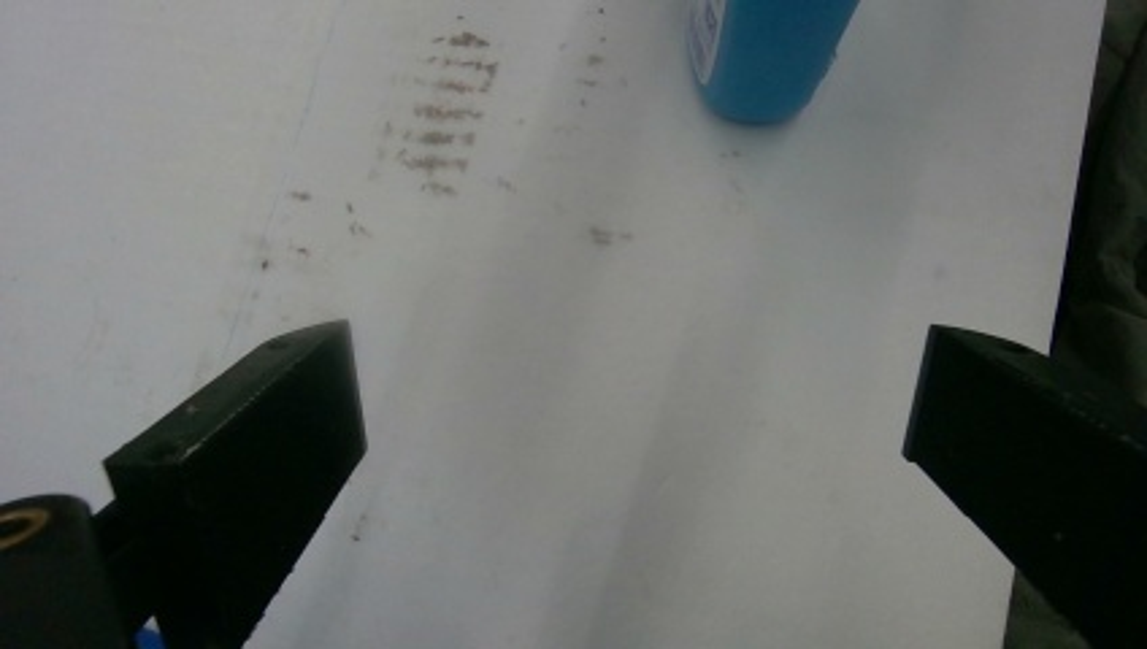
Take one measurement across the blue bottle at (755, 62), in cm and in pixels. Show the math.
Actual span: about 4.8 cm
Opposite edges: (693, 62), (831, 62)
Apparent span = 831 - 693 = 138 px
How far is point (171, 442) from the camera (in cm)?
6.3
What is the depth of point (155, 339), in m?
0.236
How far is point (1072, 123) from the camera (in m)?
0.214
